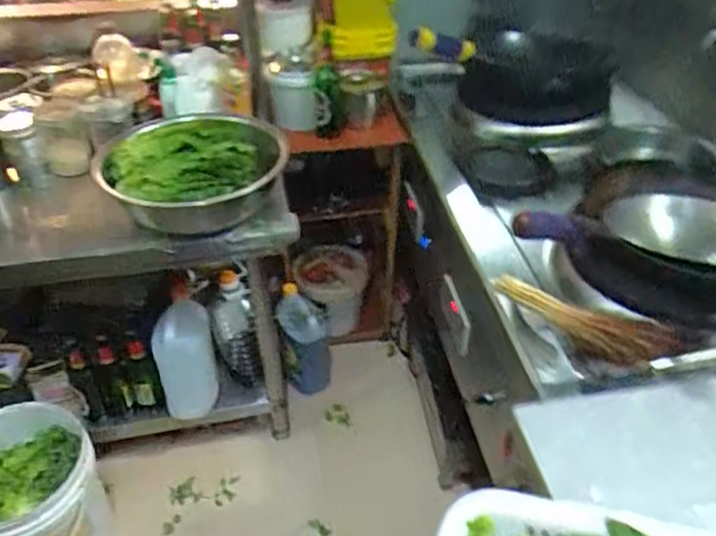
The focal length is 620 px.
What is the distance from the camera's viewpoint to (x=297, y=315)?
175.2 cm

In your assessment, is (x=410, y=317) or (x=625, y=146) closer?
(x=625, y=146)

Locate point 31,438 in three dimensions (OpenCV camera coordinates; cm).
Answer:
(-73.1, 38.3, 137.9)

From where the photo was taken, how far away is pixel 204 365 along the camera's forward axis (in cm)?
154.7

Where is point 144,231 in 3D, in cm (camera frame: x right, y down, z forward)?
(-42.7, -7.4, 123.3)

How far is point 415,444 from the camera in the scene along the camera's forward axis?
5.728ft

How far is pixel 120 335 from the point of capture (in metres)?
1.54

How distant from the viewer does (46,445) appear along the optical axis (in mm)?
1372

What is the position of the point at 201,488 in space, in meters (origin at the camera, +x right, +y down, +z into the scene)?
(-0.412, 0.581, 1.624)

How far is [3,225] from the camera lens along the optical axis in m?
1.37

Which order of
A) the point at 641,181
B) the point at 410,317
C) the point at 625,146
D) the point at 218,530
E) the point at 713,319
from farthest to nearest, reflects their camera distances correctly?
the point at 410,317 → the point at 218,530 → the point at 625,146 → the point at 641,181 → the point at 713,319

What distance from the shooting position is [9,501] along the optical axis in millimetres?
1323

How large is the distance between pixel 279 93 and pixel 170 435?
3.212 ft

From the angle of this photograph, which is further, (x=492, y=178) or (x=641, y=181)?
(x=492, y=178)

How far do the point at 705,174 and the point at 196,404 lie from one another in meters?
1.27

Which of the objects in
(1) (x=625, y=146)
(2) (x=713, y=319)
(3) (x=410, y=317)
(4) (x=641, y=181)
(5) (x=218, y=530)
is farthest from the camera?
(3) (x=410, y=317)

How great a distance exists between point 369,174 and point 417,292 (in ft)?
1.51

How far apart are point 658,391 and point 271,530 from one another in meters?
1.06

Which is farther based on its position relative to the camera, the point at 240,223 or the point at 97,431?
the point at 97,431

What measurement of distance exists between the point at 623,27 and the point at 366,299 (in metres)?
1.02

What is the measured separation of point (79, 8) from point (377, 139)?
764mm

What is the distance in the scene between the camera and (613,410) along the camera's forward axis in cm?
86.0

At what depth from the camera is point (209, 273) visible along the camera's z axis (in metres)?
1.55
